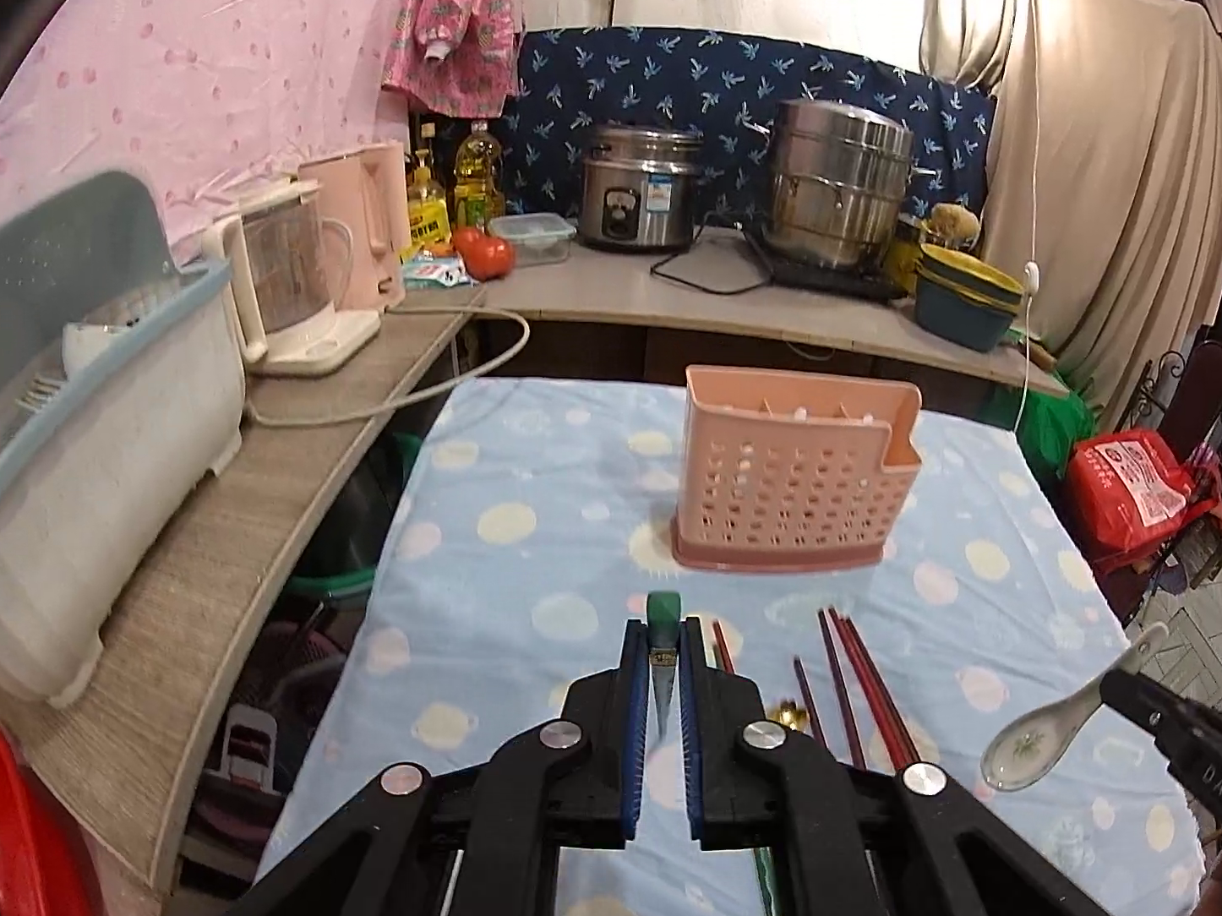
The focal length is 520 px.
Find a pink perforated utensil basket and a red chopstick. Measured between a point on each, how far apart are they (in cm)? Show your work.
Pink perforated utensil basket: pixel (799, 471), depth ≈ 35.6 cm
Red chopstick: pixel (842, 695), depth ≈ 33.1 cm
Offset in the image plane ≈ 16.0 cm
Depth offset = 35.6 - 33.1 = 2.5 cm
Total distance = √(offset in the image plane² + depth offset²) = √(16.0² + 2.5²) = 16.2 cm
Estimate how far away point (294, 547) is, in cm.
32.0
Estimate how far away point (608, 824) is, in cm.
6.2
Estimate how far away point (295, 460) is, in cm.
38.4
